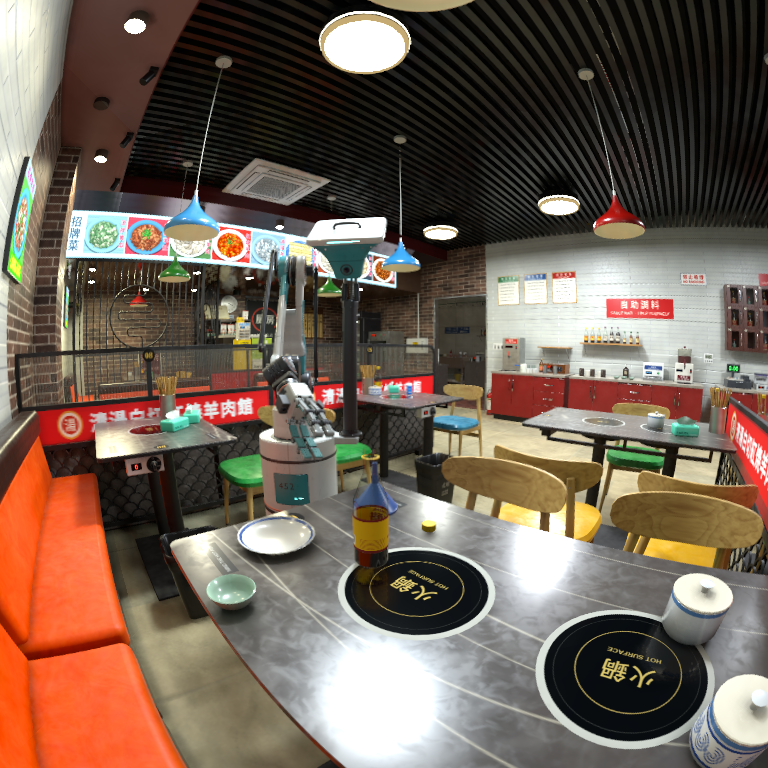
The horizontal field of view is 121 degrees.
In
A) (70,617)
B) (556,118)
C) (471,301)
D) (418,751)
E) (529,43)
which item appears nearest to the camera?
(418,751)

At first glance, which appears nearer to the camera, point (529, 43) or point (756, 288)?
point (529, 43)

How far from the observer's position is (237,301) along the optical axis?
696.2 centimetres

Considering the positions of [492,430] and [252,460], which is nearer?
[252,460]

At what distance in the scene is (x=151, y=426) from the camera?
1.698 metres

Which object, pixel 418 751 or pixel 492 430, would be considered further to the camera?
pixel 492 430

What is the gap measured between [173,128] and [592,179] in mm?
4520

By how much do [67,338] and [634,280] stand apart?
9.185 metres

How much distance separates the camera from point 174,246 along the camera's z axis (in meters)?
3.854

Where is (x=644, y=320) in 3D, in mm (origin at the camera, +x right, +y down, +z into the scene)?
(3882, -946, 4386)

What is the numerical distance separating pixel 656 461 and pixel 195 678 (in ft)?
9.095

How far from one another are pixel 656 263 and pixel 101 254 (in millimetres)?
7460

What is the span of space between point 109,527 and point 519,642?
2472mm

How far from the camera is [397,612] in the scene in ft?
1.614

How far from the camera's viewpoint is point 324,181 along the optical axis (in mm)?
3558

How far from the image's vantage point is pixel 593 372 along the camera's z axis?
15.351 feet

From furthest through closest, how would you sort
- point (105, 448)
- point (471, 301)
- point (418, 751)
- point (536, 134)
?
point (471, 301), point (536, 134), point (105, 448), point (418, 751)

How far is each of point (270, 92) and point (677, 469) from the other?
16.422ft

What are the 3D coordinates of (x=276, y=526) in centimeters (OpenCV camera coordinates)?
(-24.6, 32.6, 76.1)

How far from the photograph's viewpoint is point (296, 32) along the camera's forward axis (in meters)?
1.393

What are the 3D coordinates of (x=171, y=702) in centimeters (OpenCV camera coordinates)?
(-72.4, 108.5, 74.0)

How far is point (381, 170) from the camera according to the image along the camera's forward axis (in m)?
3.508

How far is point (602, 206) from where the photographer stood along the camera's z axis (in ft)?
12.327
